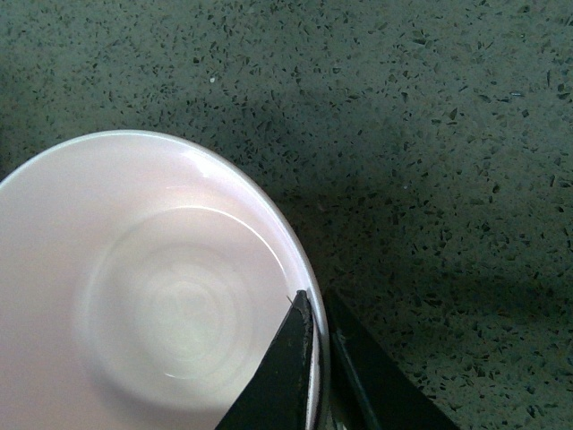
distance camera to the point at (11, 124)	17.7 centimeters
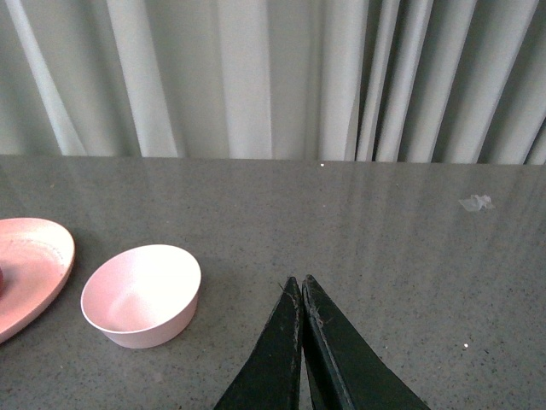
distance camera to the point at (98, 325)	33.3 centimeters
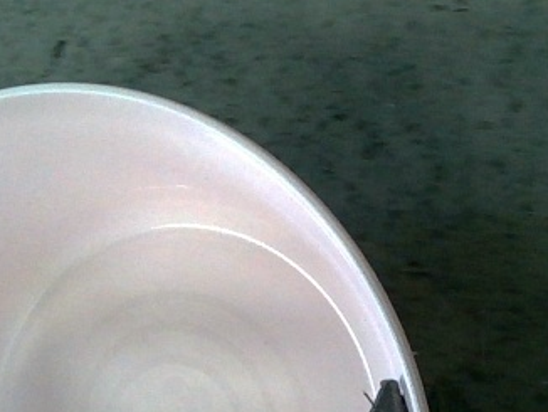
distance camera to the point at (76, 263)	14.8 centimeters
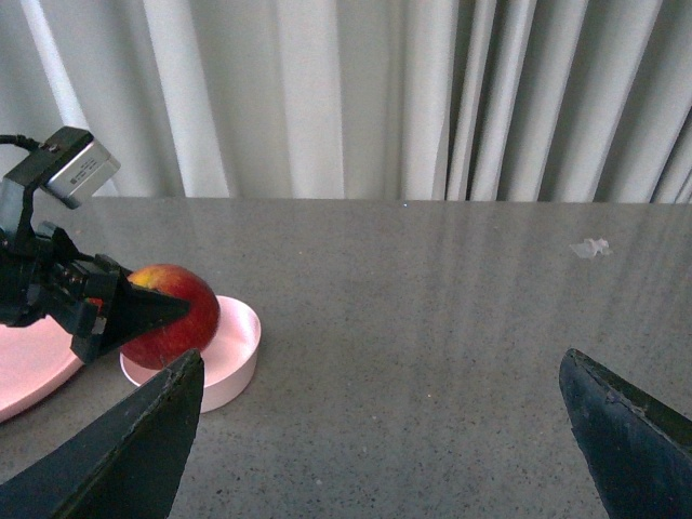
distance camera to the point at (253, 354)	37.7 centimeters
